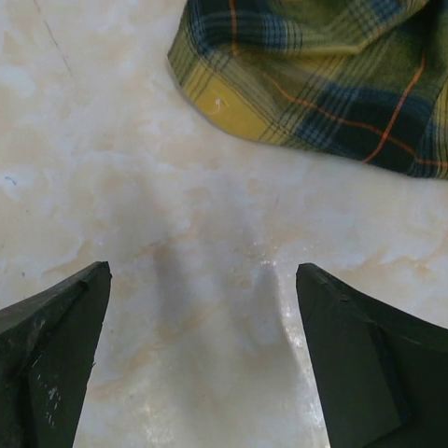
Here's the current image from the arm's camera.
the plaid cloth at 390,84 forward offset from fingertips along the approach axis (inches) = 3.7
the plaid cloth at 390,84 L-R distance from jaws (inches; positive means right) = 3.7
